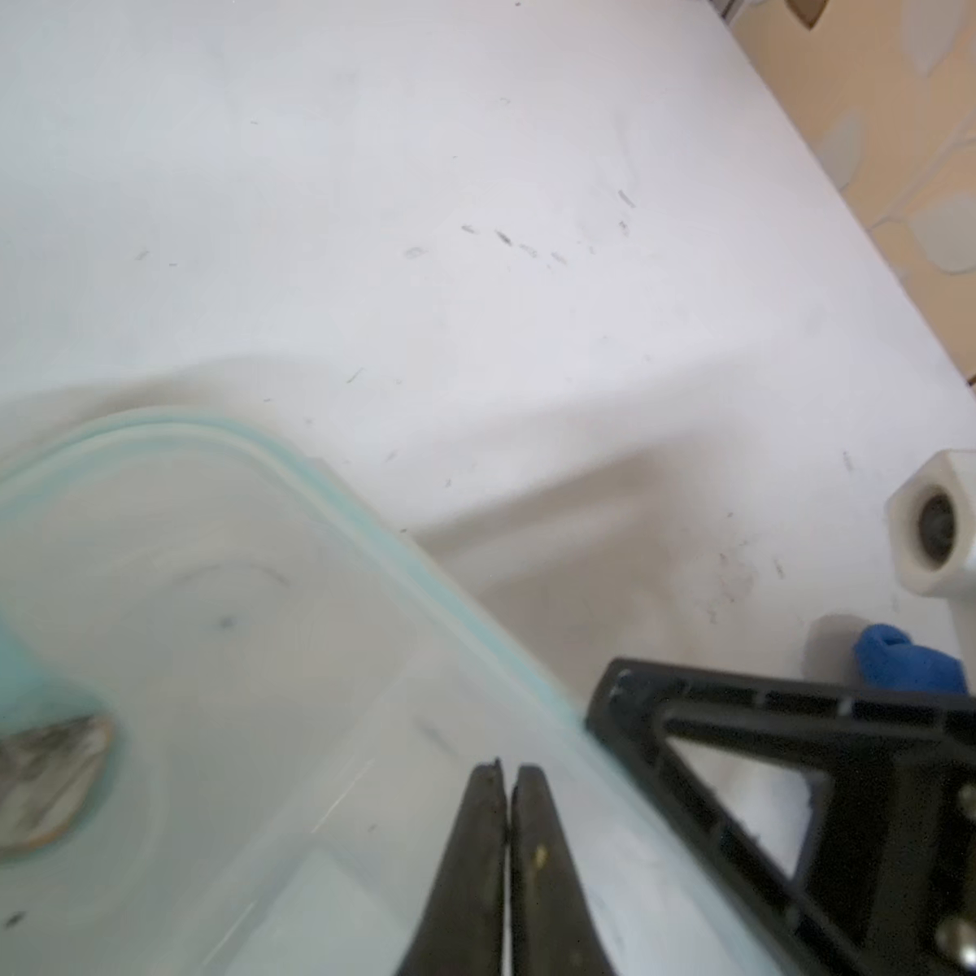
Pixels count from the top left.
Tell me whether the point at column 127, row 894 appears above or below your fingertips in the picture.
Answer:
Below.
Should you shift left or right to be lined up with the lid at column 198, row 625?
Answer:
Left.
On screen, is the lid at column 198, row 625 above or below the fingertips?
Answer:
Above.
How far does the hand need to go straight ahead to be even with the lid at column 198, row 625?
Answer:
Around 6.6 centimeters.
